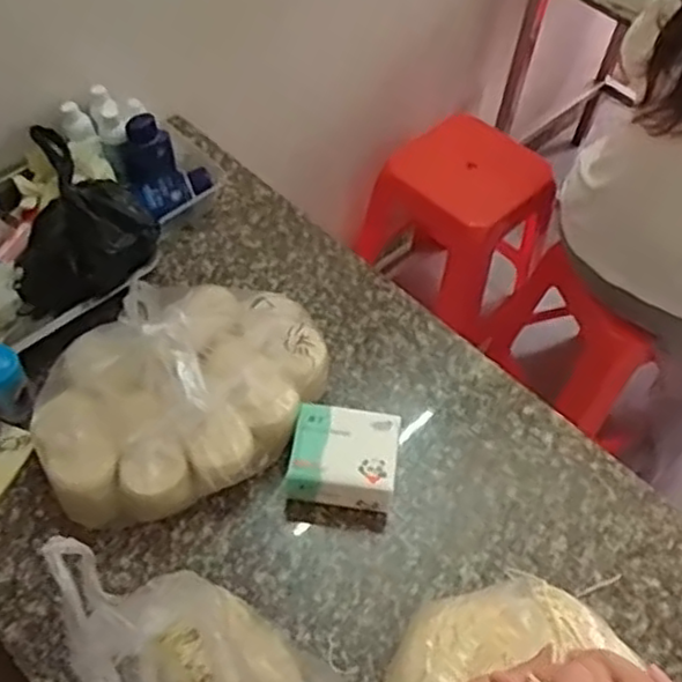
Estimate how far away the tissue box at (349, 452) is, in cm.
82.2
